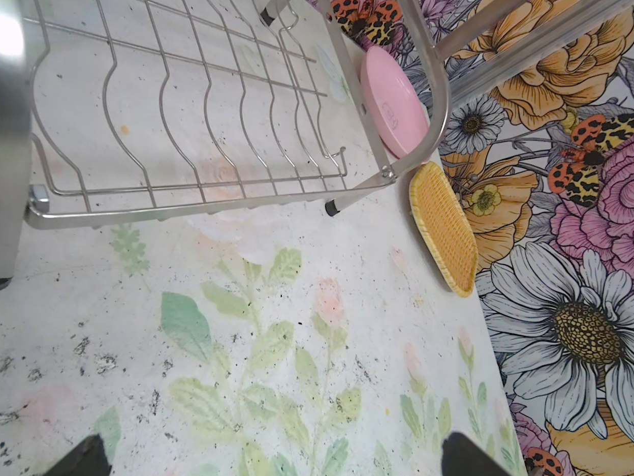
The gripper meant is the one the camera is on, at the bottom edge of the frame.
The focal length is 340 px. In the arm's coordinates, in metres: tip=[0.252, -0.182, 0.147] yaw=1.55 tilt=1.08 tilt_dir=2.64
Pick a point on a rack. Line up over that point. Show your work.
Rack: pixel (152, 103)
Where the gripper would land: (110, 446)
Gap right in the picture ≈ -0.015 m, ignoring height (the point only appears right of the landing spot because of the viewpoint)
Gap up in the picture ≈ 0.222 m
Picture right, in the arm's axes = (cos(yaw), sin(yaw)) = (cos(1.55), sin(1.55)) = (0.021, 1.000)
Picture up, in the arm's axes = (-sin(yaw), cos(yaw)) = (-1.000, 0.021)
Move = gap right · picture right + gap up · picture up = -0.015 · (0.021, 1.000) + 0.222 · (-1.000, 0.021) = (-0.222, -0.010) m
Goal = tip + move = (0.252, -0.182) + (-0.222, -0.010) = (0.030, -0.192) m
Length of the move = √((-0.222)² + (-0.010)²) = 0.222 m
Lined up already (within 0.02 m)? 0.222 ≥ 0.02, so no
